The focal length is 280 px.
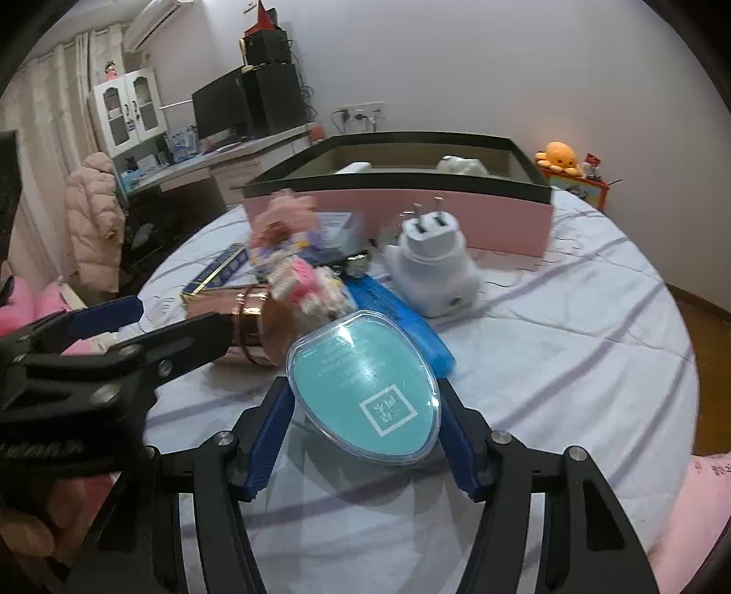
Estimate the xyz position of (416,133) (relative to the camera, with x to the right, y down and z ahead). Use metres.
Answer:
(0.083, -0.267, 0.352)

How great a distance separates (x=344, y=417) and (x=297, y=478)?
0.041 meters

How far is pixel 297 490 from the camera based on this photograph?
0.100 meters

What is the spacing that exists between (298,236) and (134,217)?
79.34 inches

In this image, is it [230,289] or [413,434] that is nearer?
[413,434]

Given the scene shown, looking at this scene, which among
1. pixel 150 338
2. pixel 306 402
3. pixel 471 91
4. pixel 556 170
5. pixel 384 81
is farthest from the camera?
pixel 384 81

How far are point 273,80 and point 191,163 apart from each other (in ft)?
1.968

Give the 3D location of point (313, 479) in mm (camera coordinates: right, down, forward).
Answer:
(-20, 70, 103)

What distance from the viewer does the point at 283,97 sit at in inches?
40.22

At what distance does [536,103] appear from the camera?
799mm

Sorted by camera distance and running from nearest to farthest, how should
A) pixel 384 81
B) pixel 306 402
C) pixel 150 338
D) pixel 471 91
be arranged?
1. pixel 150 338
2. pixel 306 402
3. pixel 471 91
4. pixel 384 81

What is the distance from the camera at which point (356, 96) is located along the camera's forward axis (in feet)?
3.617

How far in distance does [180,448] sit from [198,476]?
8.6cm

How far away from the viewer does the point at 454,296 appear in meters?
0.157

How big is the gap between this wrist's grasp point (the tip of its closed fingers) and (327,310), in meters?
0.042

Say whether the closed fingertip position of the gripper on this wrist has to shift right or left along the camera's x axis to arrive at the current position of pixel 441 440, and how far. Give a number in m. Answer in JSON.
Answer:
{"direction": "right", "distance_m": 0.029}

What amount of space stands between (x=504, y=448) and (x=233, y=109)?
5.856ft

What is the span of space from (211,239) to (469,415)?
327 mm

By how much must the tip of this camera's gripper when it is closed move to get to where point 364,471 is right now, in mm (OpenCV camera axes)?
(1, 29, -25)

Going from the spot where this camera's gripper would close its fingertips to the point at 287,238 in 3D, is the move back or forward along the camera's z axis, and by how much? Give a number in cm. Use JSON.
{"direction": "forward", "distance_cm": 3.8}

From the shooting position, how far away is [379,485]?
0.099m

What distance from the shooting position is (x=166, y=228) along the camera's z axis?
1.509m

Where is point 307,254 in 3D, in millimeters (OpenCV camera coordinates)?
(-32, -36, 167)

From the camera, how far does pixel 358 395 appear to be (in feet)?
0.329

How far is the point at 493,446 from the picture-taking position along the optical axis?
0.228 ft

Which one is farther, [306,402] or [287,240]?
[287,240]

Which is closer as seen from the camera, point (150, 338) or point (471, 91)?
point (150, 338)
